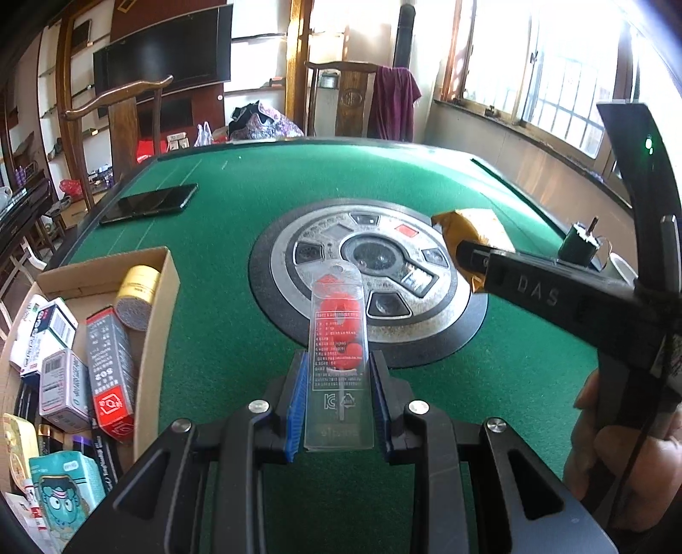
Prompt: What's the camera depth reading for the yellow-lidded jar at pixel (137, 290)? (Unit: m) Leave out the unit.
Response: 0.138

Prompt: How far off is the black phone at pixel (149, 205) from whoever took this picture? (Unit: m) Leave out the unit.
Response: 0.279

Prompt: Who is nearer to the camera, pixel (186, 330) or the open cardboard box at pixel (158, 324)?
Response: open cardboard box at pixel (158, 324)

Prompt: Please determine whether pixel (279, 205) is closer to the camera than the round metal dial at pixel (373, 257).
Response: no

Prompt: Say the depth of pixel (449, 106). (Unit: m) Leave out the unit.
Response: 1.427

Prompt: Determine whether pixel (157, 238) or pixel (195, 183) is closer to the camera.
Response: pixel (157, 238)

